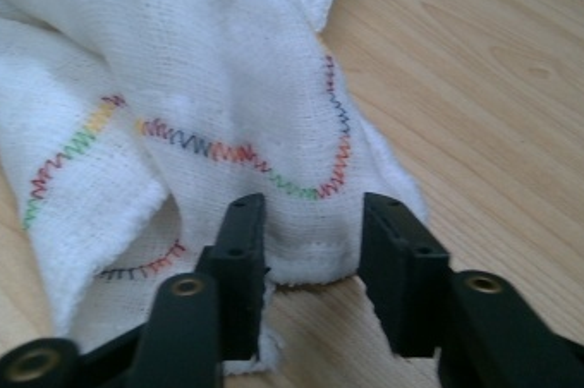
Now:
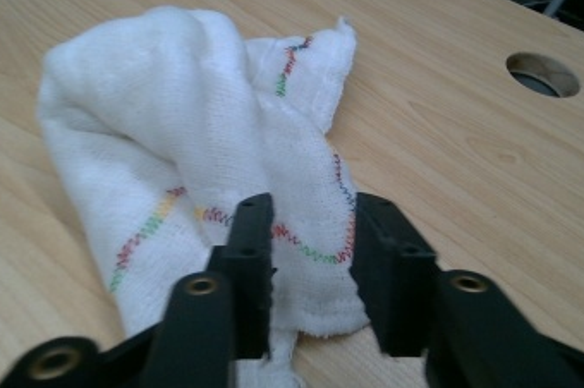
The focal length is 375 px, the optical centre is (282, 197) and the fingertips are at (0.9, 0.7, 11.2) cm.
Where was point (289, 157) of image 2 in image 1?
[263, 53]
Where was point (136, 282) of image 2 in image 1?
[57, 217]
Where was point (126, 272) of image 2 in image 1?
[43, 203]
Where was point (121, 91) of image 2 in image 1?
out of view
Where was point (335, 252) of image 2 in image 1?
[317, 185]
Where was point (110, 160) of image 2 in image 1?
[22, 55]
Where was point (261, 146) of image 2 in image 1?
[223, 35]
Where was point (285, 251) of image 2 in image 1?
[250, 180]
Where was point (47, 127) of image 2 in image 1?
out of view
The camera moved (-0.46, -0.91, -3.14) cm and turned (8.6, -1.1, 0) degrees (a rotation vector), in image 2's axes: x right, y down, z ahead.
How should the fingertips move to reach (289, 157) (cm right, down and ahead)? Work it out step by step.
Same point in image 1: (263, 53)
Lens distortion: small
With the camera's turn undone = (263, 53) rotated by (-8.6, 1.1, 0) degrees = (271, 115)
Shift in y = 115 - 157 = -42 px
Pixels from centre = 115 - 197 = -82 px
Depth = (focal length * move down - pixels from centre * move ahead) / shift = (375 * (-0.91) - (-82) * (-3.14)) / (-42) = (-341.25 - 257.48) / (-42) = -598.73 / (-42) = 14.3 cm
Right of the camera = (x - centre x) * depth / focal length = (289 - 282) * 14.3 / 375 = 0.3 cm
Down from the camera = (y - centre y) * depth / focal length = (157 - 197) * 14.3 / 375 = -1.5 cm
Offset = (right, down, depth) - fingertips = (0.3, -1.5, 14.3) - (0.9, 0.7, 11.2) = (-0.6, -2.2, 3.1) cm
Between the fingers? no
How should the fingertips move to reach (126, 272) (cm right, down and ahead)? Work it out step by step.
Same point in image 1: (43, 203)
Lens distortion: small
With the camera's turn undone = (43, 203) rotated by (-8.6, 1.1, 0) degrees = (50, 259)
Shift in x = 50 - 126 = -76 px
Pixels from centre = 50 - 282 = -232 px
Depth = (focal length * move right - pixels from centre * move ahead) / shift = (375 * (-0.46) - (-232) * (-3.14)) / (-76) = (-172.5 - 728.48) / (-76) = -900.98 / (-76) = 11.9 cm
Right of the camera = (x - centre x) * depth / focal length = (126 - 282) * 11.9 / 375 = -5.0 cm
Down from the camera = (y - centre y) * depth / focal length = (272 - 197) * 11.9 / 375 = 2.4 cm
Offset = (right, down, depth) - fingertips = (-5.0, 2.4, 11.9) - (0.9, 0.7, 11.2) = (-5.9, 1.7, 0.7) cm
Between the fingers? no
